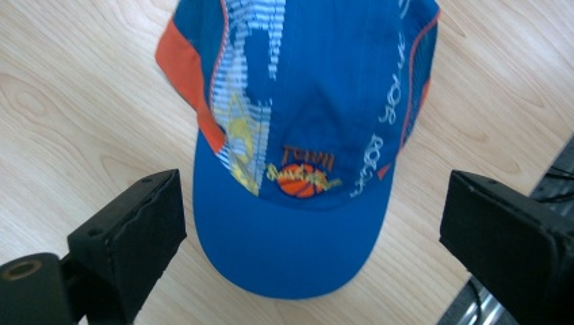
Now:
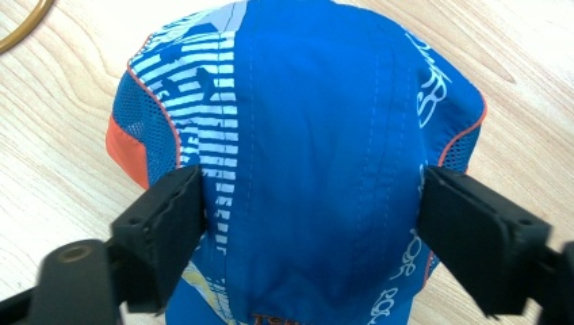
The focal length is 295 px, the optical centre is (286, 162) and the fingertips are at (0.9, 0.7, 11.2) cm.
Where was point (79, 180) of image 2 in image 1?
[125, 89]
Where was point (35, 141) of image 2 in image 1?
[91, 56]
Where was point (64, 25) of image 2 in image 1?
out of view
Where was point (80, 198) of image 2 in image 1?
[124, 103]
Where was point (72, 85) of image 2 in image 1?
[122, 11]
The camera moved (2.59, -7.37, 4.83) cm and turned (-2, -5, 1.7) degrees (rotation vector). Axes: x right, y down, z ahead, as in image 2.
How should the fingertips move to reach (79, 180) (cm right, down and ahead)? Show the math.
Match in image 1: (125, 89)
Lens distortion: small
With the camera's turn undone = (125, 89) rotated by (2, 5, -1.7) degrees = (154, 86)
Shift in y = 86 - 180 = -94 px
Pixels from centre = 86 - 162 = -76 px
Depth = (focal length * move down - pixels from centre * move ahead) / shift = (295 * (-7.37) - (-76) * 4.83) / (-94) = (-2174.15 - (-367.08)) / (-94) = -1807.07 / (-94) = 19.2 cm
Right of the camera ~ -13.7 cm
Down from the camera ~ 1.2 cm
From the fingertips = (right, down, depth) - fingertips = (-13.7, 1.2, 19.2) - (0.9, 0.7, 11.2) = (-14.6, 0.5, 8.0) cm
Is that point where the fingertips would close? no
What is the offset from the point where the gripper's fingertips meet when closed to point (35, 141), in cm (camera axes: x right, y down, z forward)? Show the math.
Match in image 1: (91, 56)
Lens distortion: small
With the camera's turn undone = (91, 56) rotated by (2, 5, -1.7) degrees = (121, 55)
Shift in x = 121 - 35 = 86 px
Pixels from centre = 121 - 286 = -165 px
Depth = (focal length * move right - pixels from centre * move ahead) / shift = (295 * 2.59 - (-165) * 4.83) / 86 = (764.05 - (-796.95)) / 86 = 1561 / 86 = 18.2 cm
Right of the camera = (x - centre x) * depth / focal length = (35 - 286) * 18.2 / 295 = -15.5 cm
Down from the camera = (y - centre y) * depth / focal length = (141 - 162) * 18.2 / 295 = -1.3 cm
From the fingertips = (right, down, depth) - fingertips = (-15.5, -1.3, 18.2) - (0.9, 0.7, 11.2) = (-16.4, -2.0, 7.0) cm
Is that point where the fingertips would close? no
